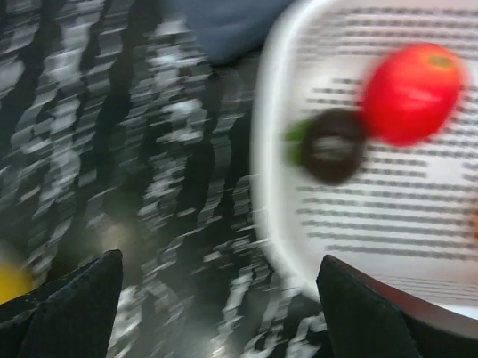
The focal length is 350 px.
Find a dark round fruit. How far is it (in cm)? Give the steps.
Pixel: (336, 134)
Edge pixels: (325, 183), (340, 108)
Size in pixels = sqrt((340 - 325)^2 + (183 - 108)^2) = 76 px
Actual size: about 6.0 cm
Distance from the camera = focal length * actual size / size in pixels = 350 * 6.0 / 76 = 27.6 cm
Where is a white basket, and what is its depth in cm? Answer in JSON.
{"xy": [400, 221], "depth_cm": 32.1}
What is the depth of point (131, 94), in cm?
34.0
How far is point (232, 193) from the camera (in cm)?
33.2
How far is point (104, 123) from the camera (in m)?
0.339
